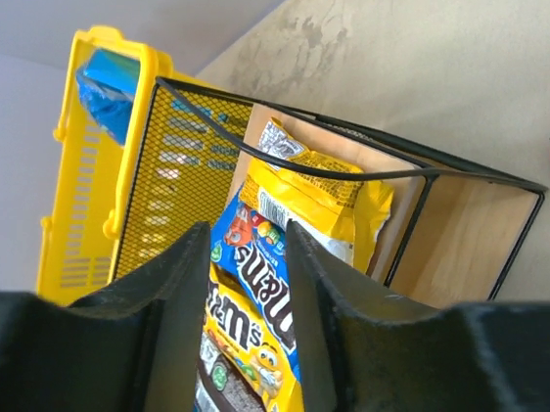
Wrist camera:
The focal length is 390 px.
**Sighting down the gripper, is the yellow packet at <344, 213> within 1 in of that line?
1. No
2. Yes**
1. No

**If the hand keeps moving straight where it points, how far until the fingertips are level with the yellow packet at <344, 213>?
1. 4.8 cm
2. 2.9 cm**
2. 2.9 cm

